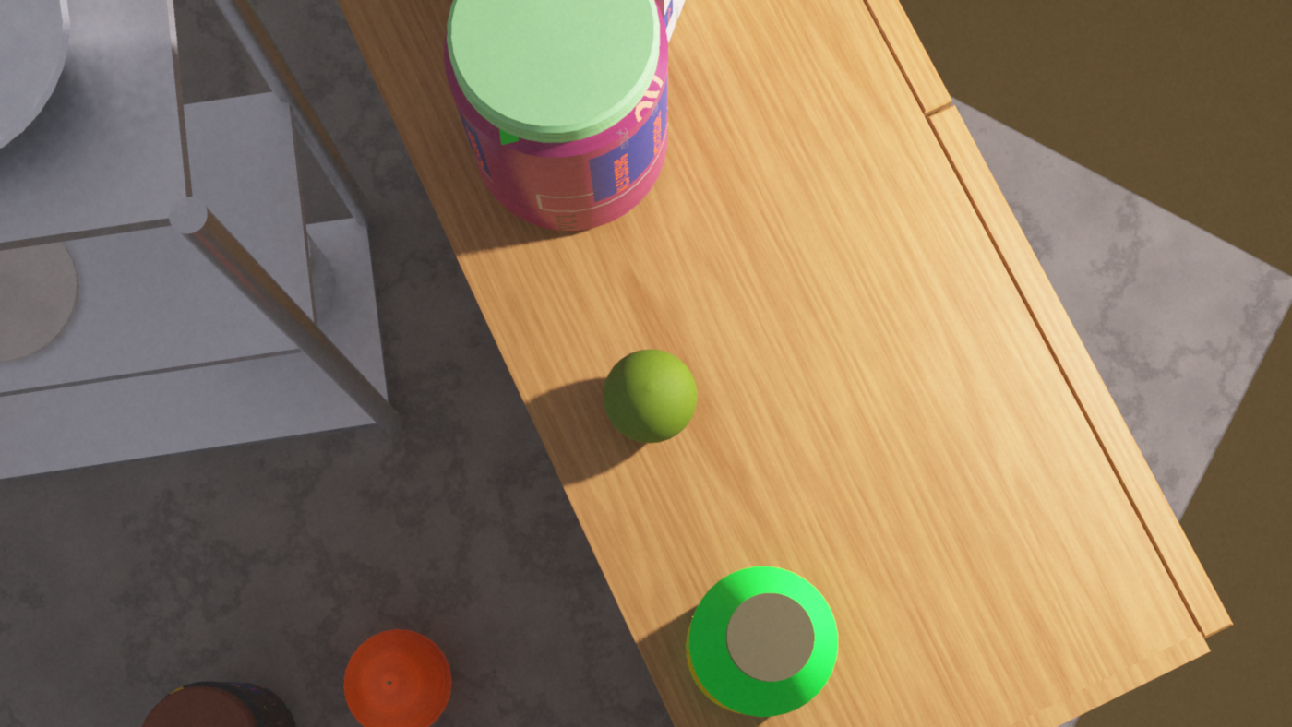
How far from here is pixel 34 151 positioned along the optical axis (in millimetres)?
741

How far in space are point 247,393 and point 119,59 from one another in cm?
56.2

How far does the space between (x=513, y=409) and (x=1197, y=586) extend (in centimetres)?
67.3

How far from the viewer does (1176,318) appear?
1299 millimetres

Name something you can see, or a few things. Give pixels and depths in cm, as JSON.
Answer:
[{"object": "bottle", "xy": [761, 642], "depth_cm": 57.1}, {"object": "jar", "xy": [562, 103], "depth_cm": 62.0}]

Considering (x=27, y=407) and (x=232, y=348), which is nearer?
(x=232, y=348)

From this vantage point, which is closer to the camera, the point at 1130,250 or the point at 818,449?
the point at 818,449

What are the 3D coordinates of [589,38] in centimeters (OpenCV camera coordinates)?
(-2.1, -12.1, 62.5)

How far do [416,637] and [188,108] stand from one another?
41.1 centimetres

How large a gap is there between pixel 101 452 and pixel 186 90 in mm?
298

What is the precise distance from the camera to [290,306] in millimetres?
898

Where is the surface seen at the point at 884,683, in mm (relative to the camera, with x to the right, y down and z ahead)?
(100, 134, 703)

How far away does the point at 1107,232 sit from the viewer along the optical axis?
51.70 inches

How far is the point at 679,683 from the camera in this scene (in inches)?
27.70

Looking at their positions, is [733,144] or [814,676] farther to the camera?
[733,144]

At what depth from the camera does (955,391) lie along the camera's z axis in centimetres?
72.7

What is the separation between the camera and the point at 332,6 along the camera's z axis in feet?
4.451

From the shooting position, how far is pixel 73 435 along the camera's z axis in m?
1.278
